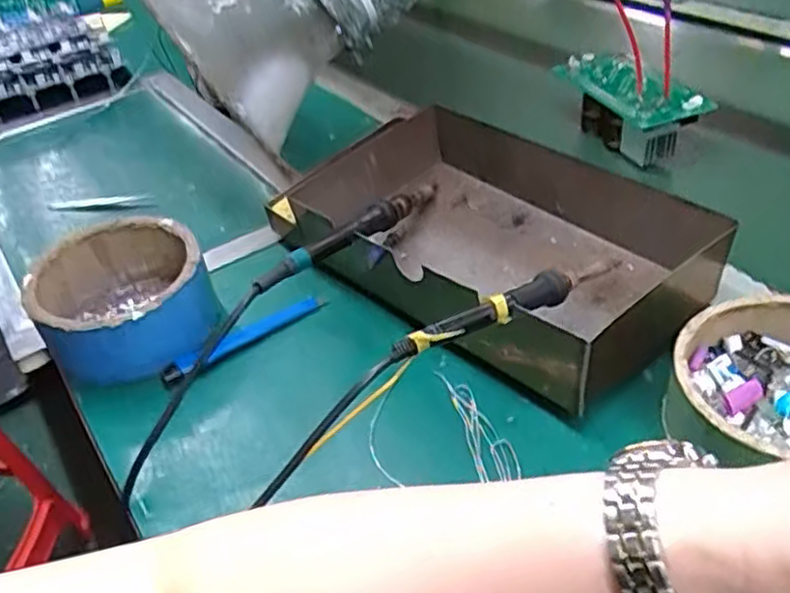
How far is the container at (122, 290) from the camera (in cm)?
53.4
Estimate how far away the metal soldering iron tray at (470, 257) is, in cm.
53.2
